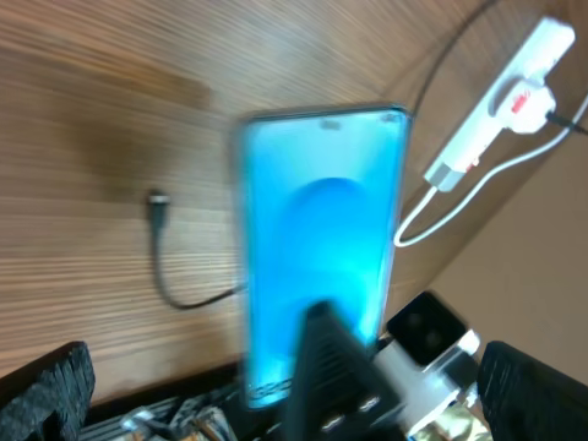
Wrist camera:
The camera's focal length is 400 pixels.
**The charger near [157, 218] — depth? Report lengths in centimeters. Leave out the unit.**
27.6

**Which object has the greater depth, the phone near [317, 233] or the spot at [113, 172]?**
spot at [113, 172]

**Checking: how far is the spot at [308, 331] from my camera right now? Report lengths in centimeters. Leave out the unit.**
17.5

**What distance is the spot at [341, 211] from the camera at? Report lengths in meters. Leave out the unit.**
0.158

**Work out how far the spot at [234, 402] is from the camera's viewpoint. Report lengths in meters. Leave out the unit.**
0.519

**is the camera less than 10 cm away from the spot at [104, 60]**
no

